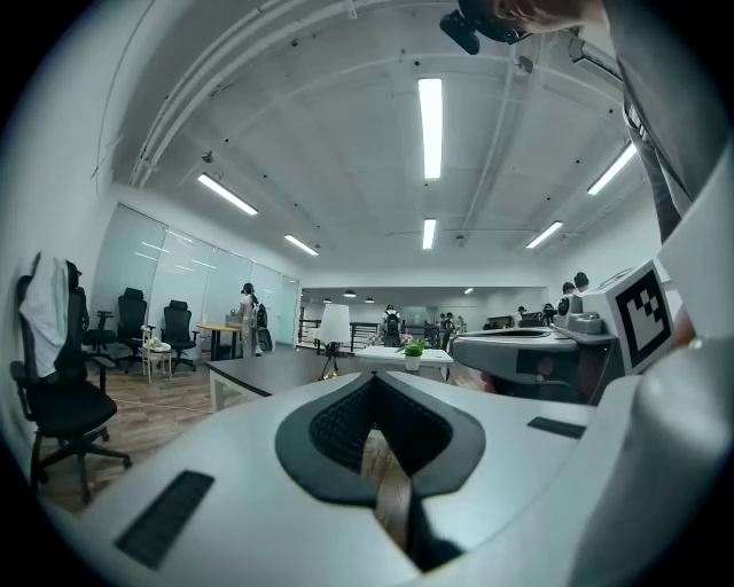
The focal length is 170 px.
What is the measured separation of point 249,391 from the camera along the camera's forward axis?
58.1 cm

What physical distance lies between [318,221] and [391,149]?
2.817m

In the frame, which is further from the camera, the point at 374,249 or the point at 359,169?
the point at 374,249

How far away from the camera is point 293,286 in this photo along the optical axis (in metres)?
5.345

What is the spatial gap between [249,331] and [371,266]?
3687 millimetres

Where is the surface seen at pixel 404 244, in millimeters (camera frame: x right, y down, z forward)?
(1087, -1413, 5112)

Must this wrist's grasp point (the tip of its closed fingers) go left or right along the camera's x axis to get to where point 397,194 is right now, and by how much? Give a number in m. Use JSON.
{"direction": "right", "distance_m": 0.578}

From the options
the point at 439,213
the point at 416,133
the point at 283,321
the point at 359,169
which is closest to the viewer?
the point at 416,133

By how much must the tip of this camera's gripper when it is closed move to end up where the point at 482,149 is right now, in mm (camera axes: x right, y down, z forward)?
(1686, -2167, 1760)

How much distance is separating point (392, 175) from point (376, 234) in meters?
2.223

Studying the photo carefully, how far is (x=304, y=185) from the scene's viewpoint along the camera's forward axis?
120.98 inches

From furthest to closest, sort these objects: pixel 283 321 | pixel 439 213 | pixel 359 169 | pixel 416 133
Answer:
pixel 283 321 → pixel 439 213 → pixel 359 169 → pixel 416 133

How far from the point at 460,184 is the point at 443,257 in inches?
94.21

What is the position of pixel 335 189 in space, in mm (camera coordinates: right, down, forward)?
(-676, -2078, 3218)

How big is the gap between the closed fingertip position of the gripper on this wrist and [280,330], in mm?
5534

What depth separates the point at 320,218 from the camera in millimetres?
4274

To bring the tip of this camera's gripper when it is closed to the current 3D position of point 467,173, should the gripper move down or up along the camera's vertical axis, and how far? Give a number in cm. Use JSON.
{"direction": "up", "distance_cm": 208.5}

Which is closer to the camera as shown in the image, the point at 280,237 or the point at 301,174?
the point at 301,174

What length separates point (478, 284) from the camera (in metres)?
4.469

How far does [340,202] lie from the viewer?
11.871ft

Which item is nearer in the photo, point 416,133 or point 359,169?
point 416,133

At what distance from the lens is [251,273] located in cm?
382.5

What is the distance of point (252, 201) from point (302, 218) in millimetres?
1265

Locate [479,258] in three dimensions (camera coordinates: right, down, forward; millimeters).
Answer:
(3266, -957, 4532)

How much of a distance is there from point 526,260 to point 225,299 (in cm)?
801.0

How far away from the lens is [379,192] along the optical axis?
126.55 inches

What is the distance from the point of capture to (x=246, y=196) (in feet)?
9.914
